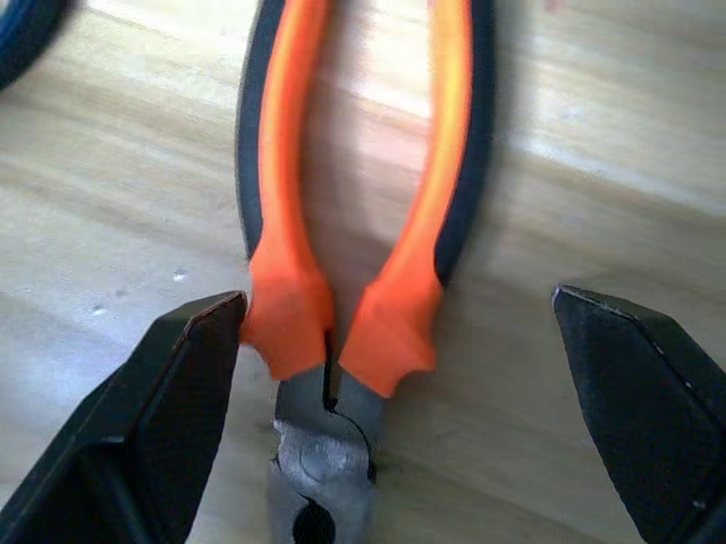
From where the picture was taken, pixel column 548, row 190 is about 0.102 meters away.
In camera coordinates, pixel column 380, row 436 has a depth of 0.104 meters.
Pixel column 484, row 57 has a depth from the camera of 0.093 meters.
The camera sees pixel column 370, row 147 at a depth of 0.105 meters.
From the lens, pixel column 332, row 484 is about 0.091 meters away.
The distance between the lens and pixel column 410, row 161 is 0.103 meters.
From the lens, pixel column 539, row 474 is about 0.102 meters away.
